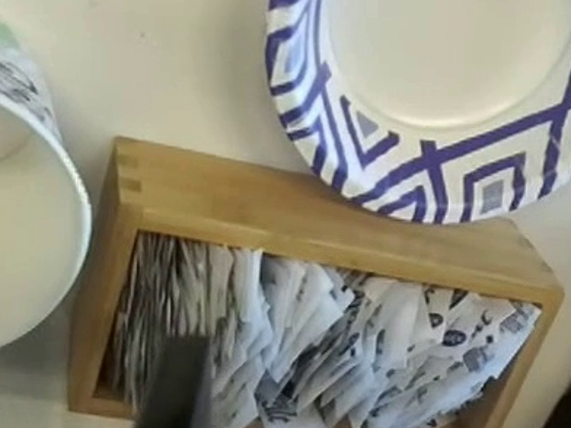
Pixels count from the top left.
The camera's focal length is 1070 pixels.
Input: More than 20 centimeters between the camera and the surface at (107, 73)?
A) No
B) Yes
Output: B)
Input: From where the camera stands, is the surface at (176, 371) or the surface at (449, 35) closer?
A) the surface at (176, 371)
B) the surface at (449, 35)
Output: A)
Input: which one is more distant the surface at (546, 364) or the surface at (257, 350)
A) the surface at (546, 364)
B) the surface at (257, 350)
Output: A)
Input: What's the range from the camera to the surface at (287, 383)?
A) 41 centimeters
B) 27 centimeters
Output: A)
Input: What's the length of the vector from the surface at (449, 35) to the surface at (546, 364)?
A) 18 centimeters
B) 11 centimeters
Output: A)
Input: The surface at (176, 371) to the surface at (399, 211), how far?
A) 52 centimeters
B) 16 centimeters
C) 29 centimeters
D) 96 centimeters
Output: C)
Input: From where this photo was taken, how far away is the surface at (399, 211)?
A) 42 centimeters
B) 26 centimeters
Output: A)
